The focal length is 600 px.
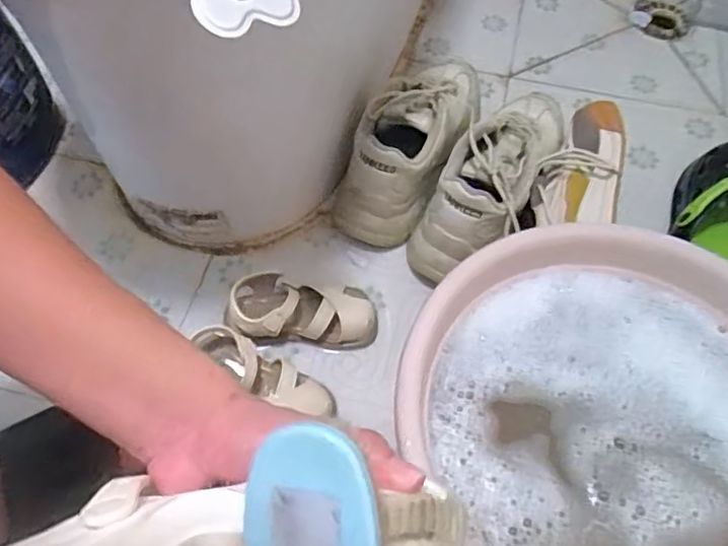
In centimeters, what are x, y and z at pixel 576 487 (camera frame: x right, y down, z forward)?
(16.6, 16.7, 47.1)

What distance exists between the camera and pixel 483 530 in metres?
0.453

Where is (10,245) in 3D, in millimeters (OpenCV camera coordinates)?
(-180, -14, 308)

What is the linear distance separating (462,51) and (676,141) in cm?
32.1

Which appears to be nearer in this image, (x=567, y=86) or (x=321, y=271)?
(x=321, y=271)

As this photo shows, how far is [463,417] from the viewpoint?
0.500 metres

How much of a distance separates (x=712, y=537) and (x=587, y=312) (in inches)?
7.74

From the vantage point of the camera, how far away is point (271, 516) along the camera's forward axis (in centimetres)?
21.5

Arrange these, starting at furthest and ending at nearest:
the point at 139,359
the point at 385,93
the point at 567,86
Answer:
the point at 567,86
the point at 385,93
the point at 139,359

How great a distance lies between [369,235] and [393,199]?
0.052 metres

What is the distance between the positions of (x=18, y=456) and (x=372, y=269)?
1.278 feet

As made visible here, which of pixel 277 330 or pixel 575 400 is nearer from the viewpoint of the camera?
pixel 575 400

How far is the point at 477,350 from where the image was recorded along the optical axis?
0.527 meters

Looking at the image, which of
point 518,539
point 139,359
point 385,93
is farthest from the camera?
point 385,93

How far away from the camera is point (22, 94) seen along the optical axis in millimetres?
694

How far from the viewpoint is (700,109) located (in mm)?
839

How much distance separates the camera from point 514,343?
531 mm

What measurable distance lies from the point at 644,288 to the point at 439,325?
20.1 cm

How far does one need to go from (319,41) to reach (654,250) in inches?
15.34

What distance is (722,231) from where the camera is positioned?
69.0 cm

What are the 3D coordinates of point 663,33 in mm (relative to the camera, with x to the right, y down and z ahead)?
(462, -368, 931)

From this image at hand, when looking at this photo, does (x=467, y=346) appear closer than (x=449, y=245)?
Yes

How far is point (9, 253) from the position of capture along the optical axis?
307mm
